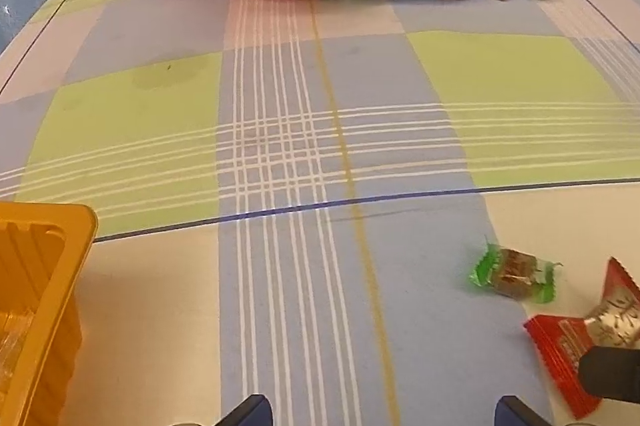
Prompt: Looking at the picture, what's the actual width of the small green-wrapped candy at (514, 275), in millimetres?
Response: 23 millimetres

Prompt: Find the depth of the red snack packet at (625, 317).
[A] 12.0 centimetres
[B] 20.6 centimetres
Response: B

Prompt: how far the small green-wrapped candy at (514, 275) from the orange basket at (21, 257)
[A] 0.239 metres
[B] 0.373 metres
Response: A

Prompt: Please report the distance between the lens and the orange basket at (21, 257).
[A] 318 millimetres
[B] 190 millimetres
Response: B

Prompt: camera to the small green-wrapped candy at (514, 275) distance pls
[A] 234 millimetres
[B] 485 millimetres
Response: A

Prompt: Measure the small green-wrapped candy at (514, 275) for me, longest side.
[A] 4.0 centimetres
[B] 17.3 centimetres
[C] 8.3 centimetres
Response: A

